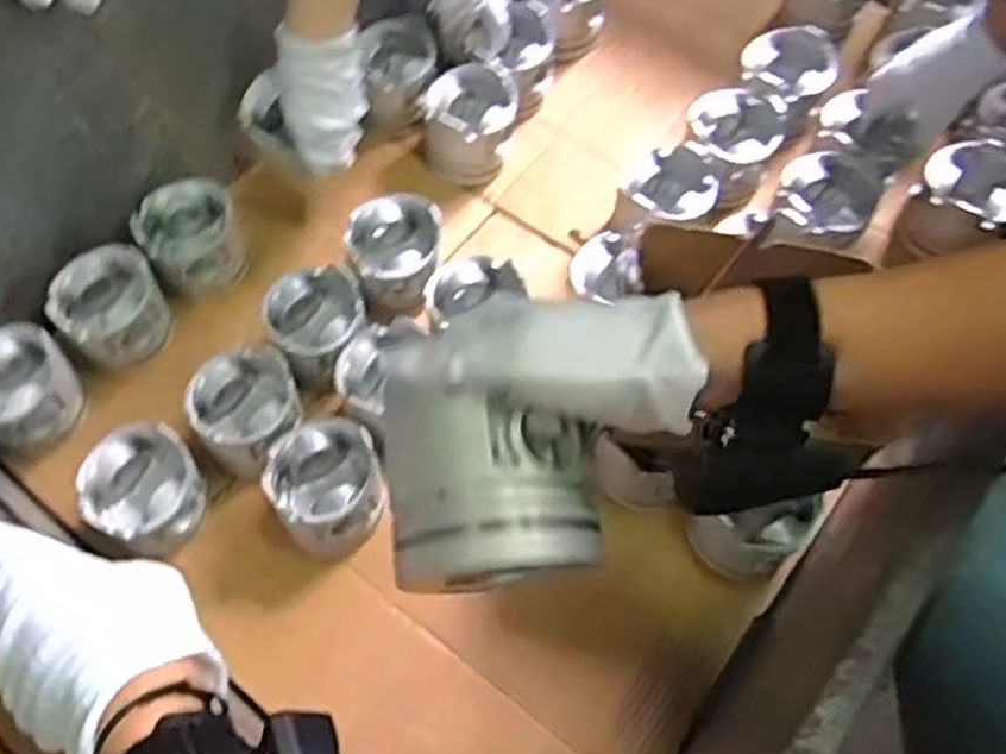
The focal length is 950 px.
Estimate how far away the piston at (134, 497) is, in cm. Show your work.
Edges: (141, 422), (141, 557)
Real size: about 11.6 cm
Apparent size = 557 - 422 = 135 px
Distance from the camera = focal length * real size / apparent size = 950 * 11.6 / 135 = 81.6 cm
